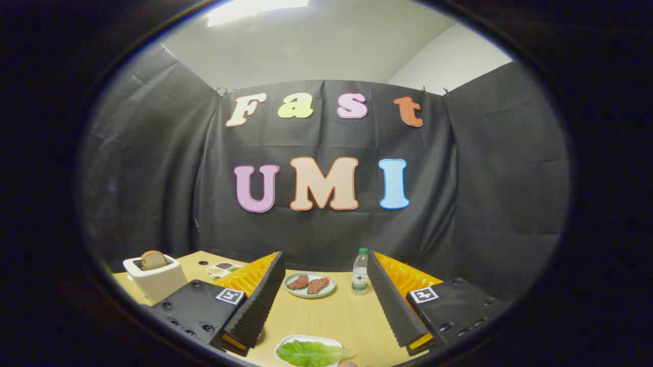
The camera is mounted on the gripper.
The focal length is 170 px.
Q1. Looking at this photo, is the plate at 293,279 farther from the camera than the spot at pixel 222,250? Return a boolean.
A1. False

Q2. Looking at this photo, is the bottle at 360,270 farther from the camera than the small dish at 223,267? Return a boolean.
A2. False

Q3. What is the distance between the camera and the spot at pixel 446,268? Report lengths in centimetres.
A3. Around 74.5 cm.

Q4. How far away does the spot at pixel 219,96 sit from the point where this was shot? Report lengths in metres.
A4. Around 0.994 m.

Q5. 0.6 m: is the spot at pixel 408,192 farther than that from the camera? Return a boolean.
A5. True

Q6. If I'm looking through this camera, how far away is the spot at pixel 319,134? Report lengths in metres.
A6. Around 0.920 m.

